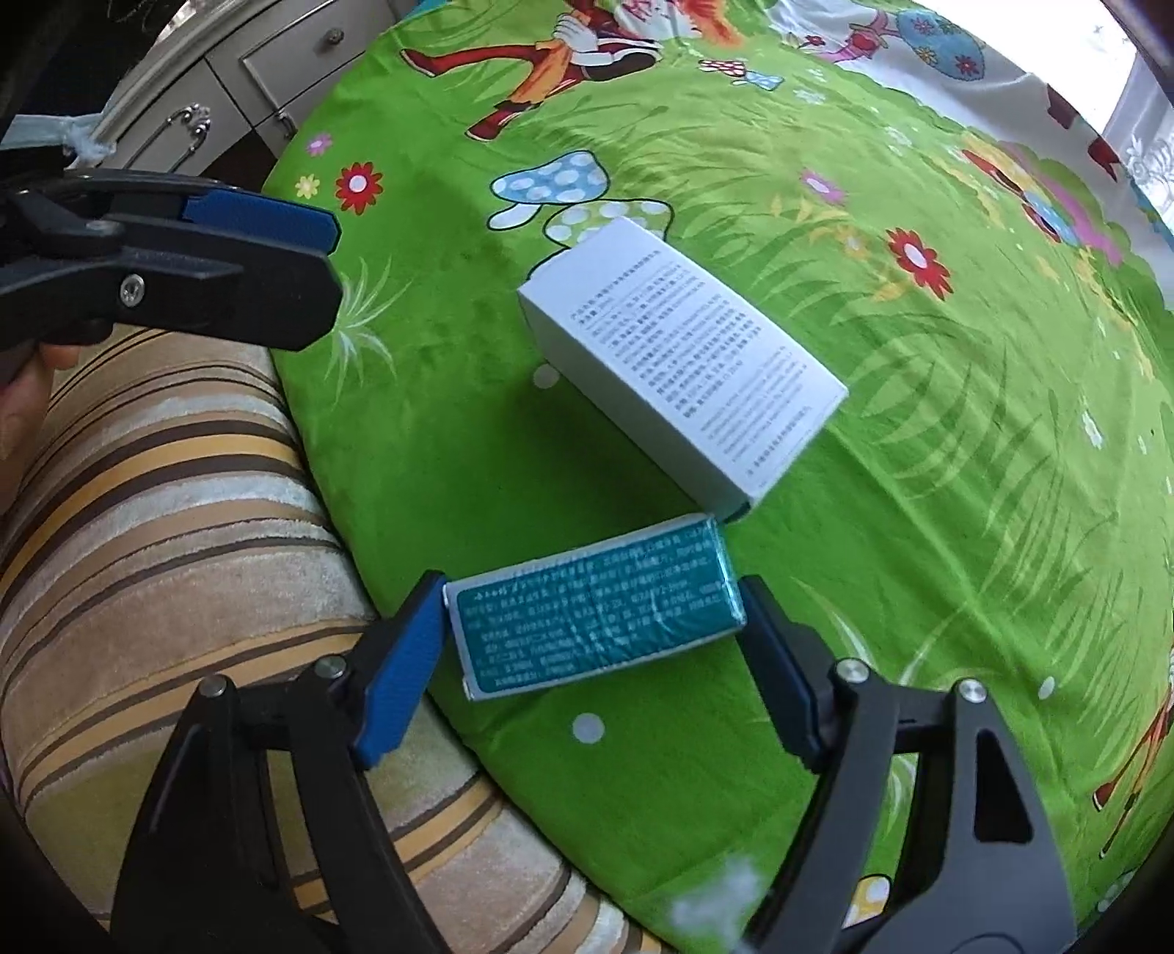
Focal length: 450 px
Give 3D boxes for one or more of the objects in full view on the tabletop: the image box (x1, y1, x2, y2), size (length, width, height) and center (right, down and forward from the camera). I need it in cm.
- white box: [519, 219, 847, 520]; [8.0, 4.4, 3.8]; [2.4, -2.9, 12.2] cm

